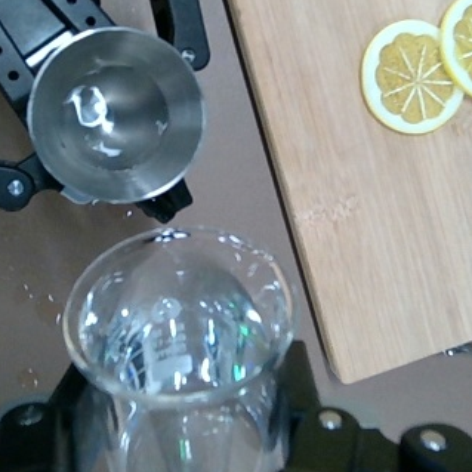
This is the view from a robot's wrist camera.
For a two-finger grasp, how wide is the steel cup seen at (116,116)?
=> 46 mm.
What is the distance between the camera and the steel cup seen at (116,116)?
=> 163 mm.
